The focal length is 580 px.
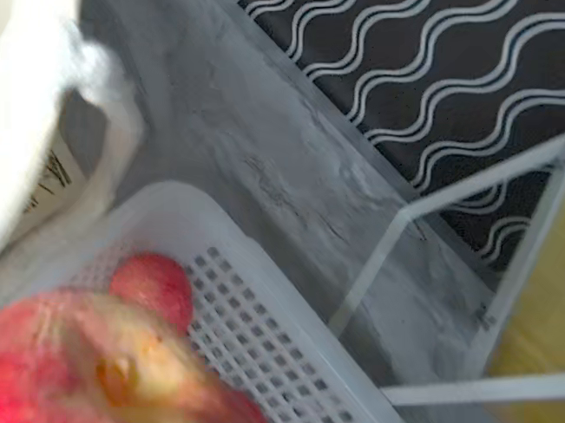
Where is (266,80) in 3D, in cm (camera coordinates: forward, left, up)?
(56.6, 1.9, 11.5)

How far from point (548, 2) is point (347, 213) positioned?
0.20m

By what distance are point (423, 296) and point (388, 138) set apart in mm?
144

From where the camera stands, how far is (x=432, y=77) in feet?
1.87

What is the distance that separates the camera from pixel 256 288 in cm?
36.9

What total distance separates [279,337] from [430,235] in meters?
0.26

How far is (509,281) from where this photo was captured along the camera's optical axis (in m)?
0.39

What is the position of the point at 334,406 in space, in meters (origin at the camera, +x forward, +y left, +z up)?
(0.381, -0.023, -0.105)

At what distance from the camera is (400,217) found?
58.3 cm

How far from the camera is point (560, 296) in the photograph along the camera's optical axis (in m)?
0.39

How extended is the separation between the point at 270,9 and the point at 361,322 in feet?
0.95

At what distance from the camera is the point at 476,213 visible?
2.051 feet

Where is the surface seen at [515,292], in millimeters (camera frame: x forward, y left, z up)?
(374, -111, -38)

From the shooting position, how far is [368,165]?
593 mm

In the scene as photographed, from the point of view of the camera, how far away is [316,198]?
1.793 ft

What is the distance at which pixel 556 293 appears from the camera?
38.7cm
